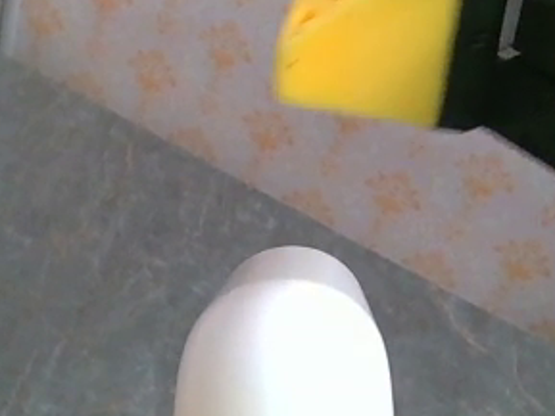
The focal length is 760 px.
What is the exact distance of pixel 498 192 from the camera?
0.708m

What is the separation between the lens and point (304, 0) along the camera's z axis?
0.185 meters

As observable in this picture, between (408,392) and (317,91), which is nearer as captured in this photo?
(317,91)

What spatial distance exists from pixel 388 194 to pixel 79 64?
36.5cm

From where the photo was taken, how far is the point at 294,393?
6.5 cm

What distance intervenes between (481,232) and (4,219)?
43.4 centimetres

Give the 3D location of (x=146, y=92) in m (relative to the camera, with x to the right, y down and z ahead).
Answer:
(-0.139, -0.123, 0.809)

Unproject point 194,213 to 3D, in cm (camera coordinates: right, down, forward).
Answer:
(-7.4, 0.5, 67.6)

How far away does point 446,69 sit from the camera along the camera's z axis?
8.18 inches

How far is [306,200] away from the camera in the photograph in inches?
31.06

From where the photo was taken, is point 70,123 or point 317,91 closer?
point 317,91

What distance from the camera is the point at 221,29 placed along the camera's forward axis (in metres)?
0.744

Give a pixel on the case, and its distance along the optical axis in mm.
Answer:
[283,374], 66 mm

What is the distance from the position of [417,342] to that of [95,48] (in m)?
0.458

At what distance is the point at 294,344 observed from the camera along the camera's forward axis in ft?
0.224

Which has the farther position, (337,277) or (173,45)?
(173,45)

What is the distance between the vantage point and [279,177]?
0.790 meters

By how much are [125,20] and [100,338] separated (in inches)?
15.16
